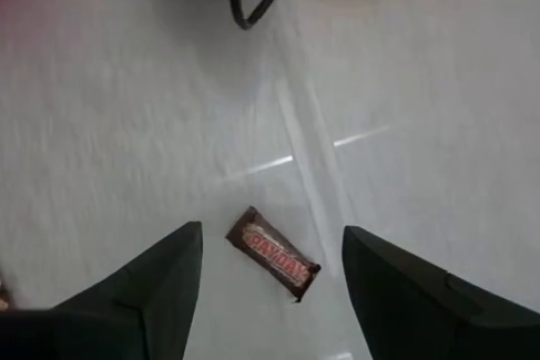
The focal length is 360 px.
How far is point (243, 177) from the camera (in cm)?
33.6
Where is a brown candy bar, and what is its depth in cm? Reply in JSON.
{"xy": [273, 261], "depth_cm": 31.4}
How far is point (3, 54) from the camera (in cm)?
34.8
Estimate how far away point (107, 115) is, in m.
0.342
